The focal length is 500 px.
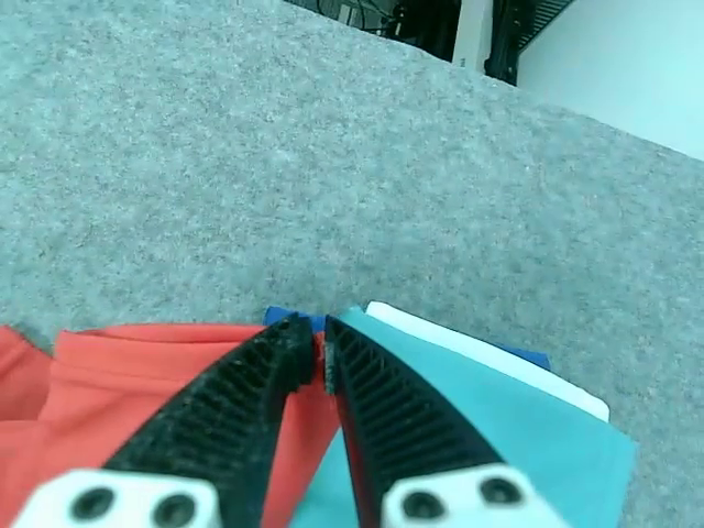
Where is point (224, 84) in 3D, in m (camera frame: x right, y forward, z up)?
(-0.077, 0.320, 0.111)

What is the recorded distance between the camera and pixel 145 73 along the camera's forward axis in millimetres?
310

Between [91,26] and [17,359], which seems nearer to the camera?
[17,359]

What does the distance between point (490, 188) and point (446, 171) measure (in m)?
0.03

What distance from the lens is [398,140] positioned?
341mm

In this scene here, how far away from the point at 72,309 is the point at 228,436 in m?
0.23

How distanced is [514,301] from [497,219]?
0.06 metres

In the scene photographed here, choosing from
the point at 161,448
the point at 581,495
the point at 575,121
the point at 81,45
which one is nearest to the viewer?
the point at 161,448

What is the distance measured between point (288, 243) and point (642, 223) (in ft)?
0.86

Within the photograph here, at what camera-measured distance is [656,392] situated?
0.35 meters

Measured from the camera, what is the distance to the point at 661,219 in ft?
1.24

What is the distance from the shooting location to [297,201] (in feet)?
1.04

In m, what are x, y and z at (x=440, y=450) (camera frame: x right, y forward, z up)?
(0.017, 0.088, -0.034)

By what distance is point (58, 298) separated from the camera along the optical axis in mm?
275

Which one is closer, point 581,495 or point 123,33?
point 581,495

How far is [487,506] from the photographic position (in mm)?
73

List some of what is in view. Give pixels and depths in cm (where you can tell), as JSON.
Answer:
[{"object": "teal shirt", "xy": [495, 418], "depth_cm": 26.4}, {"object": "red shirt", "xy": [122, 375]}]

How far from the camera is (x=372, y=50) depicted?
349 mm
